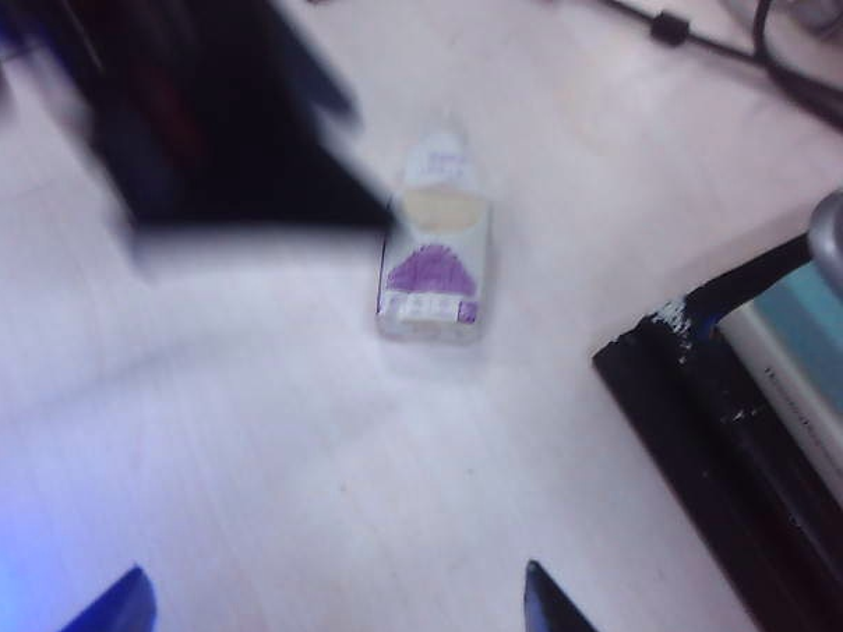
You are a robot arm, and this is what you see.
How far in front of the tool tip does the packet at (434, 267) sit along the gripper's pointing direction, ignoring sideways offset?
around 22.5 centimetres
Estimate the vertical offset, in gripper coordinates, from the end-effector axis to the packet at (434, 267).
down 5.5 centimetres
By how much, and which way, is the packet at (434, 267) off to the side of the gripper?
right 1.9 centimetres
